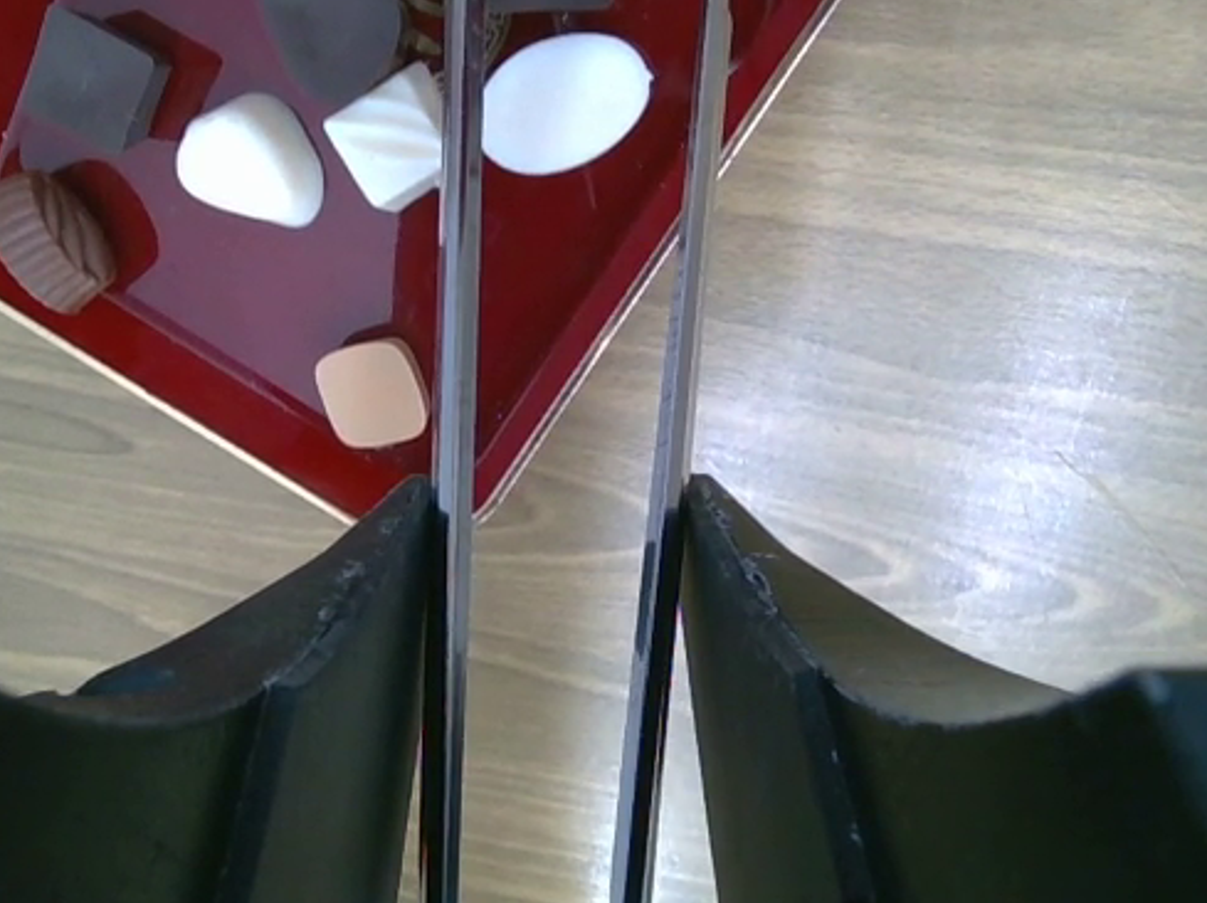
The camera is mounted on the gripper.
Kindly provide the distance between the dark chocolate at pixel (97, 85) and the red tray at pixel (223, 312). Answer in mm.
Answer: 64 millimetres
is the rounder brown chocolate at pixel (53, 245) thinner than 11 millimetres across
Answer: no
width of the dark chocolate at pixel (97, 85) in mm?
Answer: 29 millimetres
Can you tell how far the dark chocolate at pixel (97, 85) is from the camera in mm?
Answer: 224 millimetres
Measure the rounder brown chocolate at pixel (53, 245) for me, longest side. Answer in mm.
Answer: 34 millimetres
